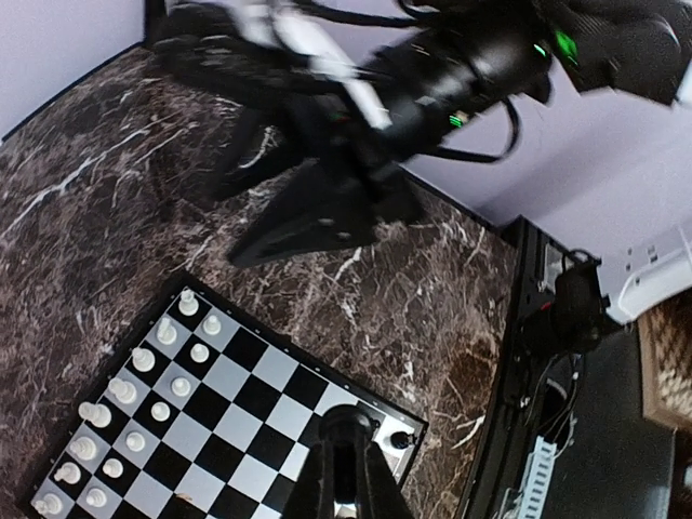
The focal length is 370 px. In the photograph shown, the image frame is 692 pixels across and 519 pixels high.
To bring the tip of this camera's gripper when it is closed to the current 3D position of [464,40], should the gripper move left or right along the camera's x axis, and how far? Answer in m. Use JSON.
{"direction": "right", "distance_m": 0.057}

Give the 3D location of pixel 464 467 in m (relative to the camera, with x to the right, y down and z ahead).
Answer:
(0.135, 0.219, 0.337)

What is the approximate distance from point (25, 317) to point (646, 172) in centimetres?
79.1

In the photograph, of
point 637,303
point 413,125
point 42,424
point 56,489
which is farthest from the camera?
point 637,303

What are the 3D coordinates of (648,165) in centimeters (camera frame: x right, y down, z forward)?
(45.0, -13.7, 39.3)

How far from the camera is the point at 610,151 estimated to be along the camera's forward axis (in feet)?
1.345

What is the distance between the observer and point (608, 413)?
0.424 meters

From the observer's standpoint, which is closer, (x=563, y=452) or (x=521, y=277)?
(x=563, y=452)

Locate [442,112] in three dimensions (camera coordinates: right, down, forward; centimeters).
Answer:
(5.0, -6.9, 16.1)

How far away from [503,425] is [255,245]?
14.14 inches

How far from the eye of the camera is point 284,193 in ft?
0.544

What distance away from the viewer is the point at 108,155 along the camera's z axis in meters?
0.385

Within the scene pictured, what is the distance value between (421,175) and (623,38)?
0.480 m

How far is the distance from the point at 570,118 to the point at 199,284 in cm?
49.9

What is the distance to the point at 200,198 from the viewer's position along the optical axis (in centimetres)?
39.7

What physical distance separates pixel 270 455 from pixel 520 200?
1.670 ft

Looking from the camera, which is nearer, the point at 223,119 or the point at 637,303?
the point at 637,303

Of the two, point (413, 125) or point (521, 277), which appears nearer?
point (413, 125)

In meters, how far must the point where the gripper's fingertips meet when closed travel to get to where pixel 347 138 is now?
0.121

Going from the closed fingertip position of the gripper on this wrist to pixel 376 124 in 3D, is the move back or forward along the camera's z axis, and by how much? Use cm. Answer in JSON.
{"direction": "forward", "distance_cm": 5.8}

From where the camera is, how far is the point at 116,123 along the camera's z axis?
411 millimetres

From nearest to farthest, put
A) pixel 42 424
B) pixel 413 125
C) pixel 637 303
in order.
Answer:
pixel 413 125 → pixel 42 424 → pixel 637 303

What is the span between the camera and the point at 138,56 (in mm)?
485

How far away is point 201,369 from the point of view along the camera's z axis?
29.7 cm

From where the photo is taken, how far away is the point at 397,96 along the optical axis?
155 mm

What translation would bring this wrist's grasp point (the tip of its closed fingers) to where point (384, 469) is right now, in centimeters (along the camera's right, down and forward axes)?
(0.8, -0.7, -1.8)

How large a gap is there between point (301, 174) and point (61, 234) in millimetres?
325
